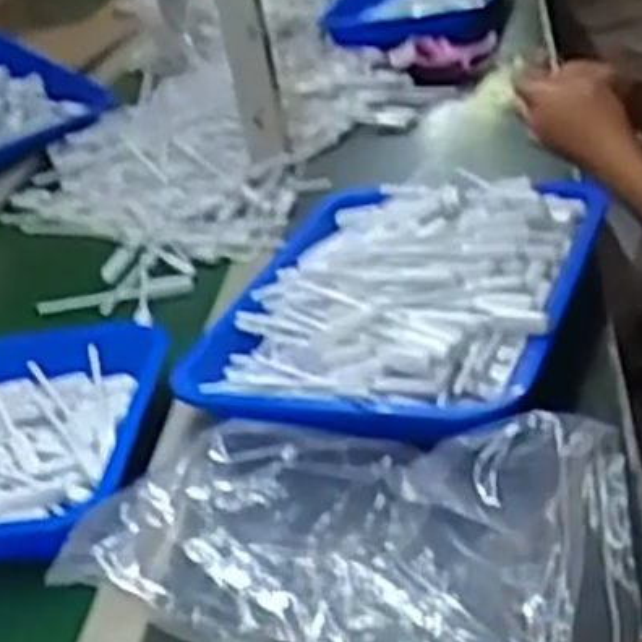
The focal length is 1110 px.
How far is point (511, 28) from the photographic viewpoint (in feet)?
5.380

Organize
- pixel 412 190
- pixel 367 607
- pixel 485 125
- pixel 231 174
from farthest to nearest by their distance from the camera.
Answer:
pixel 485 125
pixel 231 174
pixel 412 190
pixel 367 607

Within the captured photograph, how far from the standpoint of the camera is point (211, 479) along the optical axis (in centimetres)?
68.7

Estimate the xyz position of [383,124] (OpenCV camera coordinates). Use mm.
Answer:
(76, -238, 1382)

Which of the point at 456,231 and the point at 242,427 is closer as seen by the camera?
the point at 242,427

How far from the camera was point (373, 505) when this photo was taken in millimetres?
704

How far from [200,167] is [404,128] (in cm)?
28.0

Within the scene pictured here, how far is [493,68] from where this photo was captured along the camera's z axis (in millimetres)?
1499

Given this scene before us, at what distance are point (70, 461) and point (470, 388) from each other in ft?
0.949

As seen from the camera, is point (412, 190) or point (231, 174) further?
point (231, 174)

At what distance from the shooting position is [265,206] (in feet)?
3.833

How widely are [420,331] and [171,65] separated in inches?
41.16

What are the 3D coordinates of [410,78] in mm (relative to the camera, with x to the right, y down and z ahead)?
(116, -309, 1461)

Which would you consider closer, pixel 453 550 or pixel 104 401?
pixel 453 550

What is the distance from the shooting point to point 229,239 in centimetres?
111.1

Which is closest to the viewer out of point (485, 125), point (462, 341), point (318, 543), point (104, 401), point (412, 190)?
point (318, 543)

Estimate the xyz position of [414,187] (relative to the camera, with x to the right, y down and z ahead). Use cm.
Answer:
(8.3, -11.7, 99.7)

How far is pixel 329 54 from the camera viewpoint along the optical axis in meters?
1.662

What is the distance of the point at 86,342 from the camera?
2.979 feet

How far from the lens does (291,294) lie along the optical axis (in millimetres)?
853

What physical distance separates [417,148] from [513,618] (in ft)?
2.871

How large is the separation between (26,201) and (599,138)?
0.669 meters

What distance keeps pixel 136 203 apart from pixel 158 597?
66.6 cm
